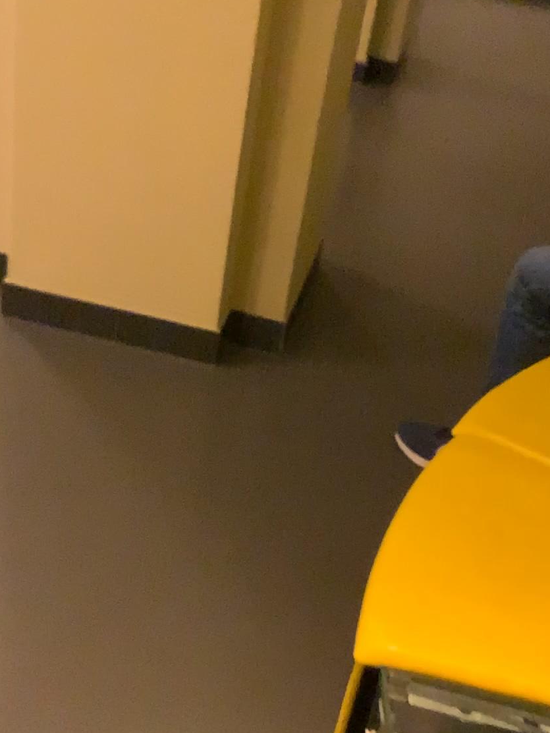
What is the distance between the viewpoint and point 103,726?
1.65 metres

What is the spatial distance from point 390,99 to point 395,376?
88.8 inches

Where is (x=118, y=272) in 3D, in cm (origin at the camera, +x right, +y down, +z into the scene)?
(-37, -22, 252)

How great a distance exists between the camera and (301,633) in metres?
1.88

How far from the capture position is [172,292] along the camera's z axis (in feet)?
8.24

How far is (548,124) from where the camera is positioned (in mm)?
4545

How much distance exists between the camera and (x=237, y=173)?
7.72 ft

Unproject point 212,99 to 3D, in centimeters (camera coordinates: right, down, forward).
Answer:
(-13, -57, 224)

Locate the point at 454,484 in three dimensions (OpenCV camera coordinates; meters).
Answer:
(0.25, 0.16, 1.48)

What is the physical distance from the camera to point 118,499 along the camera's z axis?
6.92 feet

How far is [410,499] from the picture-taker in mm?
1443

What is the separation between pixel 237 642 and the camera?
184 cm

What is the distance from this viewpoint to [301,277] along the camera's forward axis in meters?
2.69

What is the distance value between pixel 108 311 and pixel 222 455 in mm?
527

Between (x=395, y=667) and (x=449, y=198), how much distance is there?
274 cm

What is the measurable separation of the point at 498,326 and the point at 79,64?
1046 mm
